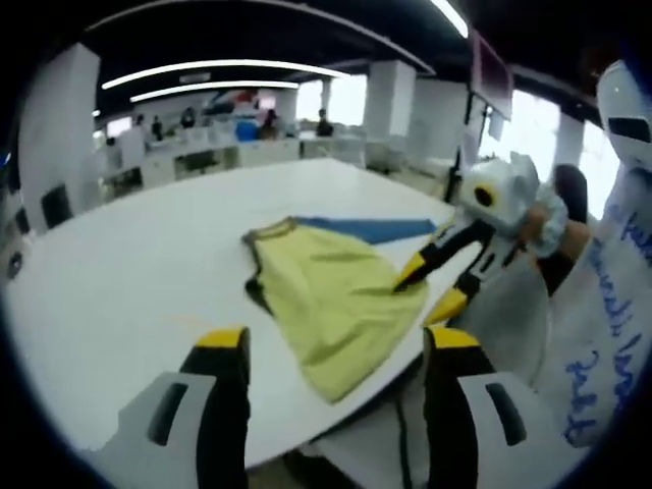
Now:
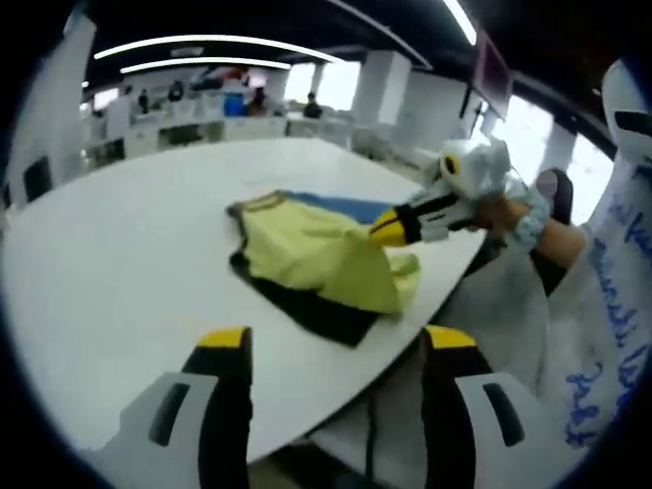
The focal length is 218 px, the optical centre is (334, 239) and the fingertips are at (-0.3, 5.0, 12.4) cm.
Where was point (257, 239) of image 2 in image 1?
[270, 266]
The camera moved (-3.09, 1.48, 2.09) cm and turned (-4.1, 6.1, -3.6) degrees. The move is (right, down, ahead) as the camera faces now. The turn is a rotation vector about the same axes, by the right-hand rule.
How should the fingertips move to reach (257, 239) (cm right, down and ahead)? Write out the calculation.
Same point in image 1: (270, 266)
Lens distortion: too large to triangulate
Estimated depth ≈ 35.2 cm
Right of the camera ≈ -13.1 cm
Down from the camera ≈ 0.1 cm
Offset = (right, down, depth) − fingertips = (-13.1, 0.1, 35.2) − (-0.3, 5.0, 12.4) = (-12.8, -4.9, 22.8) cm
Would closing now pinch that exact spot? no
